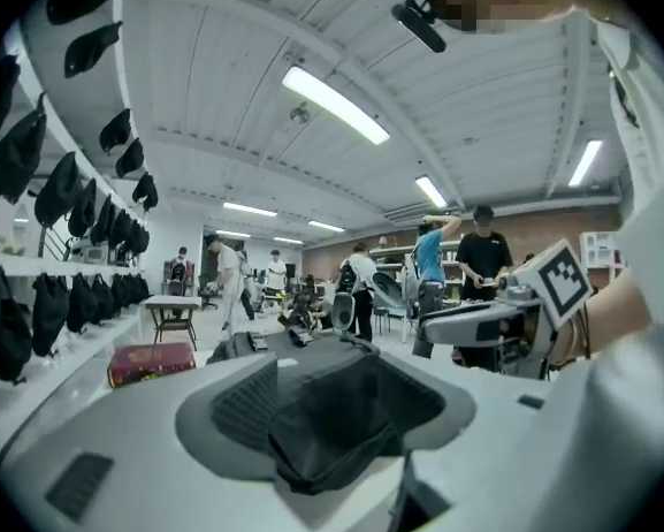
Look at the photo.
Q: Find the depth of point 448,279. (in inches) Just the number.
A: 141.9
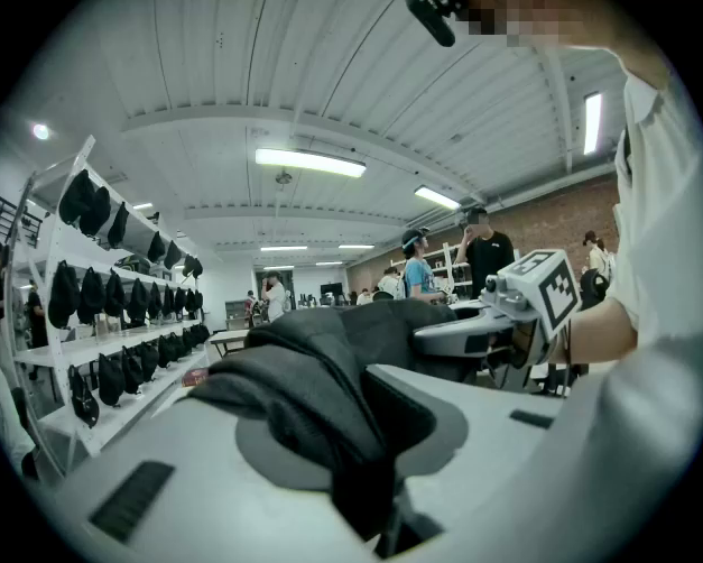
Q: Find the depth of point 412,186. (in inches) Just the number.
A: 112.4
